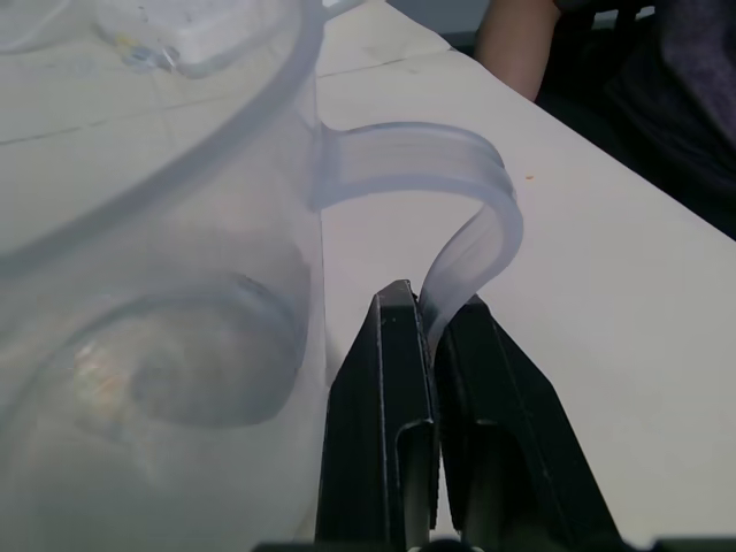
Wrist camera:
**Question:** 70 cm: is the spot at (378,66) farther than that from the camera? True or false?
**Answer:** false

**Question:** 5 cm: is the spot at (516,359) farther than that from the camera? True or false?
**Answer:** true

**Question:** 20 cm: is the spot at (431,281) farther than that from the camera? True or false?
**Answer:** false

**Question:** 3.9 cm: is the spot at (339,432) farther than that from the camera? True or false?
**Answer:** true

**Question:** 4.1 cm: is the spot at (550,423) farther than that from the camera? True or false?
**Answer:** true

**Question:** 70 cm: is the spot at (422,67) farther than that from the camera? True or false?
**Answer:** false

